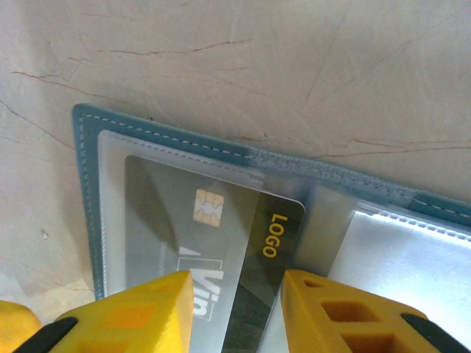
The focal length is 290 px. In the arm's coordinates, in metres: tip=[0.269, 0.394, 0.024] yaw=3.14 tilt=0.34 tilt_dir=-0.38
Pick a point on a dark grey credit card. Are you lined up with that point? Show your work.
Dark grey credit card: pixel (192, 220)
Spot straight below the gripper: (236, 286)
Gap right in the image ≈ -0.013 m
Gap up in the image ≈ 0.022 m
Image right, in the arm's axes = (cos(yaw), sin(yaw)) = (cos(3.14), sin(3.14)) = (-1.000, 0.002)
Image up, in the arm's axes = (-sin(yaw), cos(yaw)) = (-0.002, -1.000)
Move = gap right × image right + gap up × image up = -0.013 × (-1.000, 0.002) + 0.022 × (-0.002, -1.000) = (0.013, -0.022) m
New position = tip + move = (0.269, 0.394) + (0.013, -0.022) = (0.282, 0.372) m
Length of the move = √(0.013² + (-0.022)²) = 0.026 m
Lined up (within 0.02 m)? 0.026 ≥ 0.02, so no
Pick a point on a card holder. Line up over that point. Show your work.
Card holder: pixel (388, 239)
Spot straight below the gripper: (236, 286)
Gap right in the image ≈ 0.040 m
Gap up in the image ≈ 0.024 m
Image right, in the arm's axes = (cos(yaw), sin(yaw)) = (cos(3.14), sin(3.14)) = (-1.000, 0.002)
Image up, in the arm's axes = (-sin(yaw), cos(yaw)) = (-0.002, -1.000)
Move = gap right × image right + gap up × image up = 0.040 × (-1.000, 0.002) + 0.024 × (-0.002, -1.000) = (-0.040, -0.024) m
New position = tip + move = (0.269, 0.394) + (-0.040, -0.024) = (0.229, 0.370) m
Length of the move = √((-0.040)² + (-0.024)²) = 0.047 m
Lined up to begin with (within 0.02 m)? 0.047 ≥ 0.02, so no
